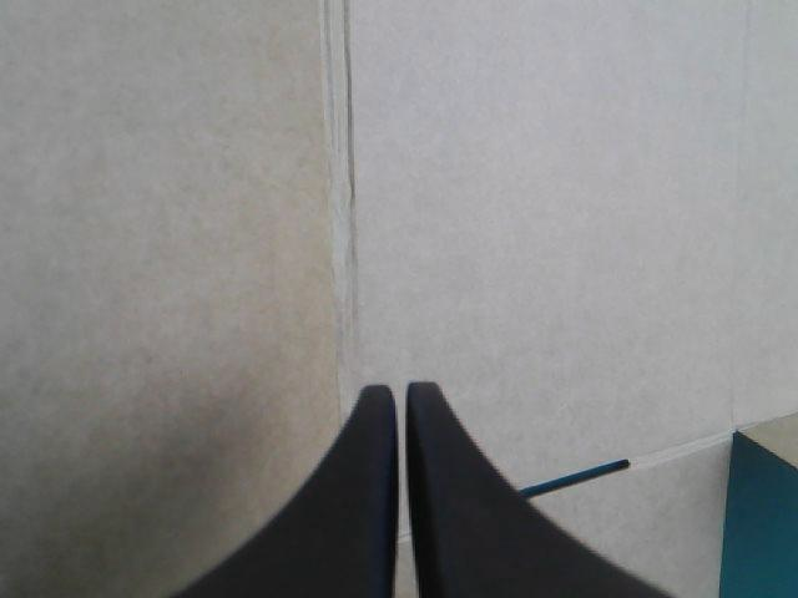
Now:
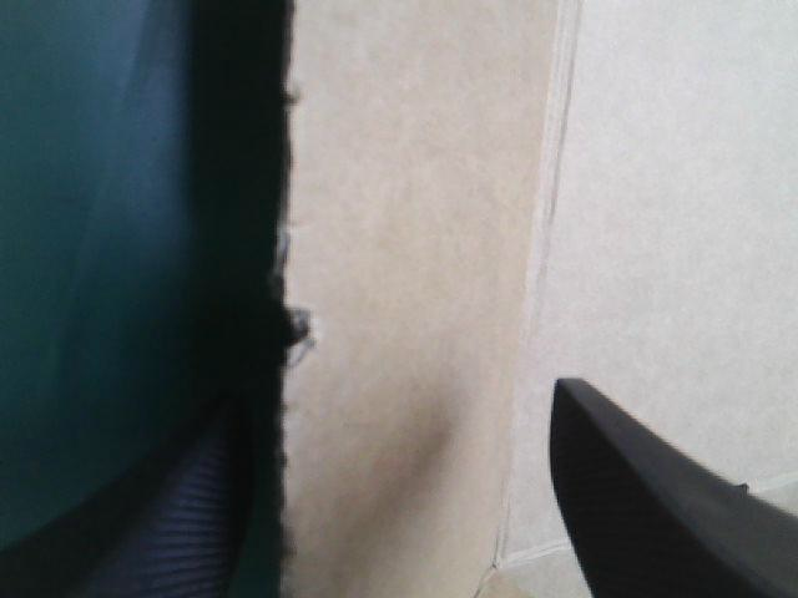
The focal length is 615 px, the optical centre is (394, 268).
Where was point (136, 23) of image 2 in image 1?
out of view
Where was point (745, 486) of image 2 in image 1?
[624, 463]
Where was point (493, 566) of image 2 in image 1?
hidden
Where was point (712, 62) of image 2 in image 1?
[505, 44]
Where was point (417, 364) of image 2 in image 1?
[142, 332]
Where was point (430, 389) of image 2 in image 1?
[172, 359]
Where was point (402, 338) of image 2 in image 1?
[111, 304]
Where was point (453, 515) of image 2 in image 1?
[239, 491]
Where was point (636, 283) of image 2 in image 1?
[461, 261]
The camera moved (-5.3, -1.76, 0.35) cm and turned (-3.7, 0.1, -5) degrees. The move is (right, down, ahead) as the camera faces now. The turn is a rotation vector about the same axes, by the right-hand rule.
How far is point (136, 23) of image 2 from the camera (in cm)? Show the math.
In image 1: out of view, so can't triangulate
Depth by eye ≈ 11.7 cm
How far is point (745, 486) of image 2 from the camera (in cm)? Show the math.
In image 1: (624, 463)
Lens distortion: small
Without the rotation = (624, 463) rotated by (3.7, -0.1, 5) degrees = (603, 439)
Disparity in x = 603 - 745 = -142 px
Pixels from centre = 603 - 394 = 209 px
Depth = (focal length * move right - pixels from centre * move ahead) / disparity = (615 * (-5.3) - 209 * 0.35) / (-142) = (-3259.5 - 73.15) / (-142) = -3332.65 / (-142) = 23.5 cm
